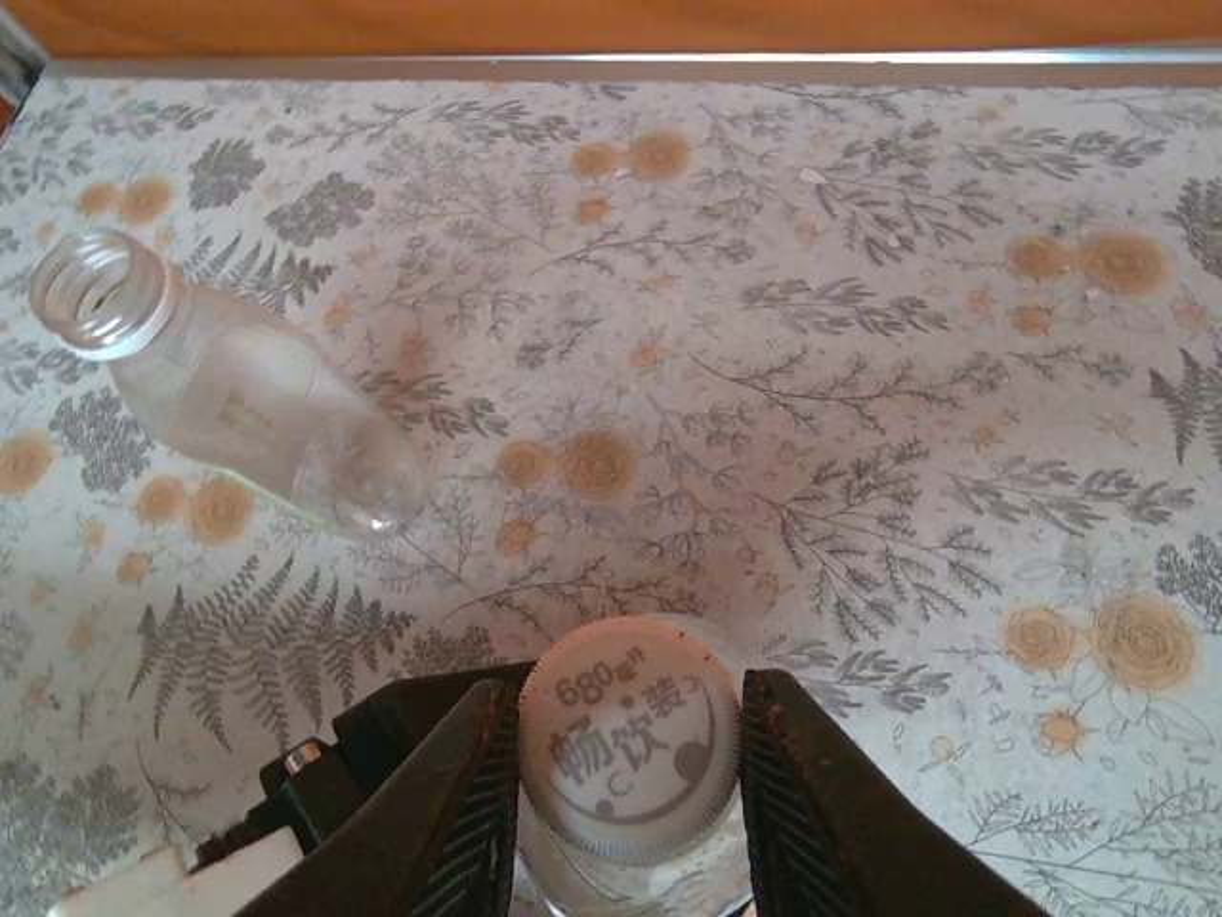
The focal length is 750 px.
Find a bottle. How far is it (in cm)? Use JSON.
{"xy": [218, 377], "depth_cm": 26.0}
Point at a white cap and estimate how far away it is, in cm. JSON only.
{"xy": [631, 705], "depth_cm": 9.1}
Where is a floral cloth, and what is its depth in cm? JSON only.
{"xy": [829, 371], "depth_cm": 38.7}
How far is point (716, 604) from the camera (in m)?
0.35
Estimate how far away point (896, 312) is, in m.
0.39
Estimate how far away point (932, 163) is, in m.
0.42
